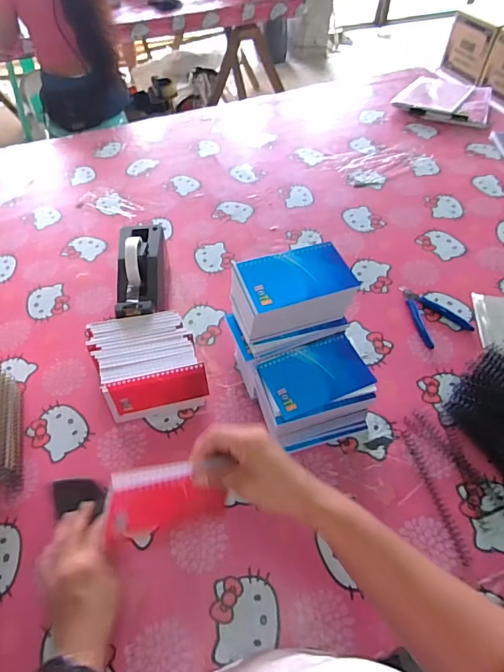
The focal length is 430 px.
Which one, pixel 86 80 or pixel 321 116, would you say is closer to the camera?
pixel 321 116

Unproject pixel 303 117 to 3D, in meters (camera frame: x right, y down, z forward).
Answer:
(0.154, -0.663, 1.249)

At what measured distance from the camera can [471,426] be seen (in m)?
0.613

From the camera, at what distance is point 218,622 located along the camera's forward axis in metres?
0.497

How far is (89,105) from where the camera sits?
4.922ft

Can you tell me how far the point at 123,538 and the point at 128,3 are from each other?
2.350 meters

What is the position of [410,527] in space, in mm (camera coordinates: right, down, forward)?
(186, 224, 561)

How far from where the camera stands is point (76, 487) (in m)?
0.540

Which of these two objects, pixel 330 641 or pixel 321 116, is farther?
pixel 321 116

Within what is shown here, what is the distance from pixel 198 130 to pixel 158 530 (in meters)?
0.987

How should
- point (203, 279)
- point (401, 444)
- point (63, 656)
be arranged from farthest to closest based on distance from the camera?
1. point (203, 279)
2. point (401, 444)
3. point (63, 656)

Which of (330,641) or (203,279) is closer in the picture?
(330,641)

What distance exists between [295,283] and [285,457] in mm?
205

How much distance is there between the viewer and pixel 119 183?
949 mm

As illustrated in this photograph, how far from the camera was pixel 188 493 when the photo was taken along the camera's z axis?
1.436 ft

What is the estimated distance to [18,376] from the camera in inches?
25.35

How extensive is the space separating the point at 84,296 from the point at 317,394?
1.492ft

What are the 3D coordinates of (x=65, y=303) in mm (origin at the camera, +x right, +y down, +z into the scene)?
(-337, -60, 739)

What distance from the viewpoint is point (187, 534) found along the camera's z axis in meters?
0.546

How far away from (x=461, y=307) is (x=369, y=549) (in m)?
0.496

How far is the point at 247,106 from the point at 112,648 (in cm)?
136.4

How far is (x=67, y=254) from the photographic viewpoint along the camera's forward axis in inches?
31.80

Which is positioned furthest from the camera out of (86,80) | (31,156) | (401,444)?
(86,80)
